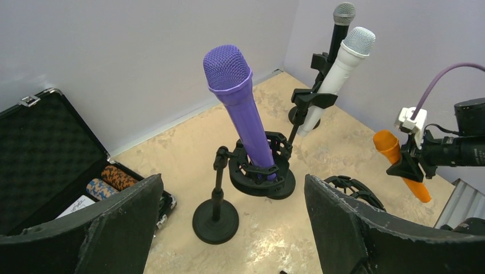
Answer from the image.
forward distance from the gripper tips along the gripper's axis to the purple microphone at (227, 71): 0.128 meters
left/right shift for the purple microphone: 0.009 meters to the left
